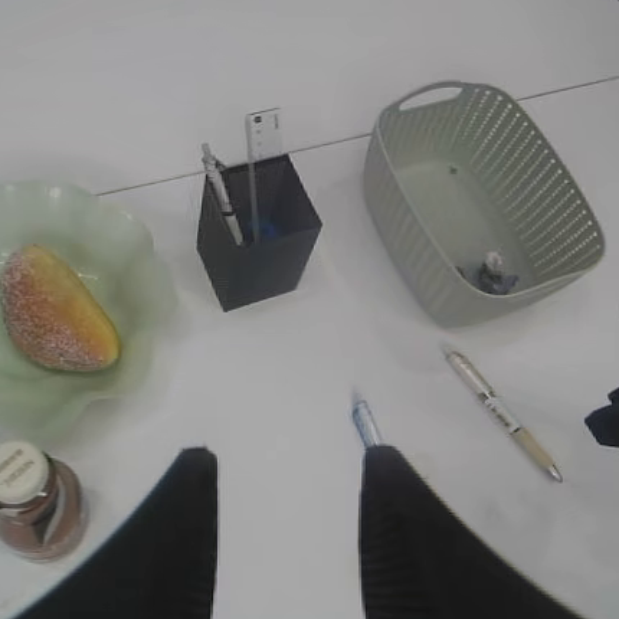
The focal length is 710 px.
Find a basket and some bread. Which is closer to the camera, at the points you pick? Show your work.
Basket: pixel (467, 180), depth: about 74.2 cm
Bread: pixel (56, 324), depth: about 52.8 cm
Comparison: 52.8 < 74.2
Closer: bread
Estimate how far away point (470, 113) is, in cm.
69.8
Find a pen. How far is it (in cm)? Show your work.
Pixel: (470, 374)
Edge pixels: (444, 345), (560, 481)
Size in pixels = sqrt((560 - 444)^2 + (481 - 345)^2) = 179 px
Actual size: about 15.0 cm
Depth = focal length * actual size / size in pixels = 710 * 15.0 / 179 = 59.5 cm
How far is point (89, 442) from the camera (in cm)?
55.9
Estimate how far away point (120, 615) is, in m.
0.07
